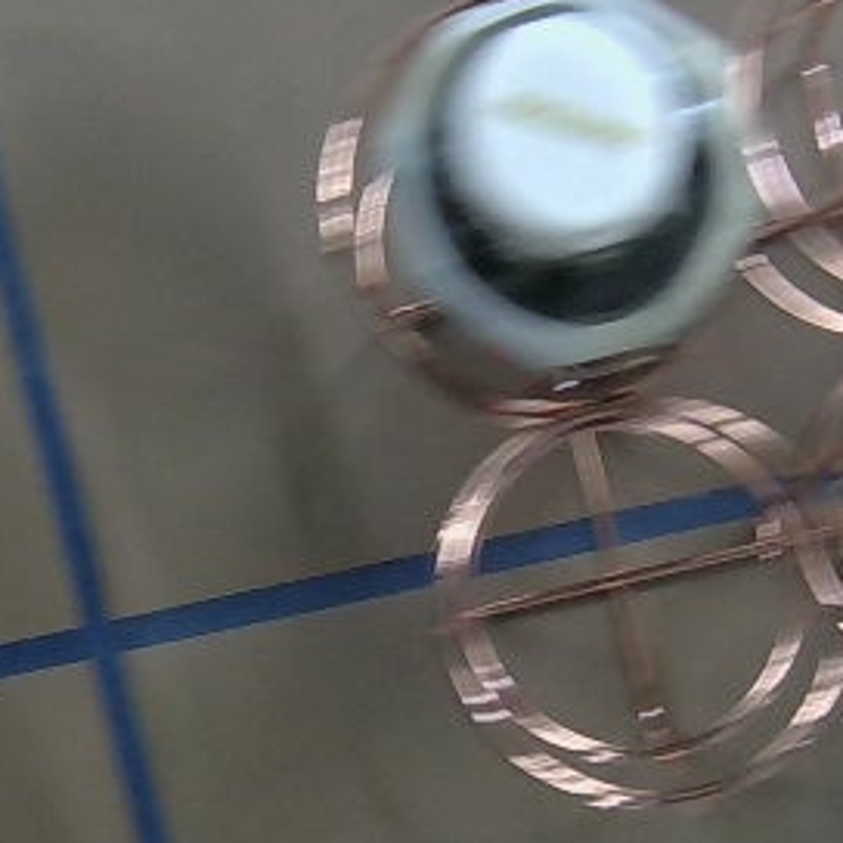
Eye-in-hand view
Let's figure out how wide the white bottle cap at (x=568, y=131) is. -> 1.4in.
